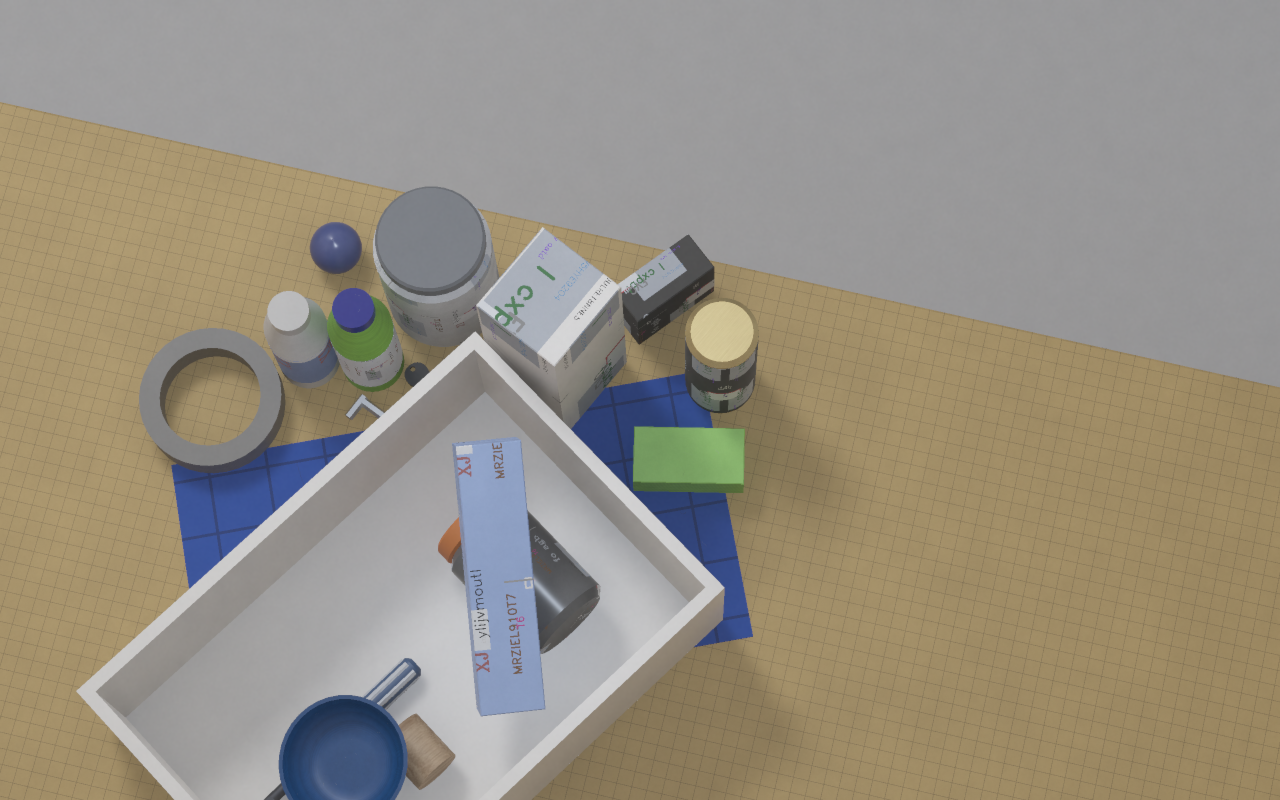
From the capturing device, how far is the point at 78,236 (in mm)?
2316

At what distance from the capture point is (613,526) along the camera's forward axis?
2246mm

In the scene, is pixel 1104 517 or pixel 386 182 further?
pixel 386 182

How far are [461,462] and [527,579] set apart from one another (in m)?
0.096

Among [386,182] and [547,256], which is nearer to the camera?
[547,256]

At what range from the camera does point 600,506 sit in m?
2.233

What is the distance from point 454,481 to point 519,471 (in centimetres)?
14.5

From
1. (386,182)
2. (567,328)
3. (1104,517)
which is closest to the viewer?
(567,328)

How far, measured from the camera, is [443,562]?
7.353ft

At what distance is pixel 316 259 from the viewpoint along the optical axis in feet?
7.475

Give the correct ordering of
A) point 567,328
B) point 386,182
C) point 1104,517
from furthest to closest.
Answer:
point 386,182 → point 1104,517 → point 567,328

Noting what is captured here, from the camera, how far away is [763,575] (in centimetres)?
223.9

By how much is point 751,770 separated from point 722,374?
0.294 meters

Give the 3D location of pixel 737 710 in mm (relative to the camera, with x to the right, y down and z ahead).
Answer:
(72, 229, 2213)

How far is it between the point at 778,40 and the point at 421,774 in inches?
51.57

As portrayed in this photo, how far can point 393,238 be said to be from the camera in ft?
7.099

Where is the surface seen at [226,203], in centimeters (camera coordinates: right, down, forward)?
(-32.0, -15.2, 232.1)

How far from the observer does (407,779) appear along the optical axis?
2.200m

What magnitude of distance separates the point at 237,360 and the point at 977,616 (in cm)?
59.2

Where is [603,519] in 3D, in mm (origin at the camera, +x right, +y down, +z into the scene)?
(-27, 90, 2248)

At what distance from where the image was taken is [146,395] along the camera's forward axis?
2.256 m

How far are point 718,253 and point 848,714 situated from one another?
1.059 metres

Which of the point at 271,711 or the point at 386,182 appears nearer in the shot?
the point at 271,711
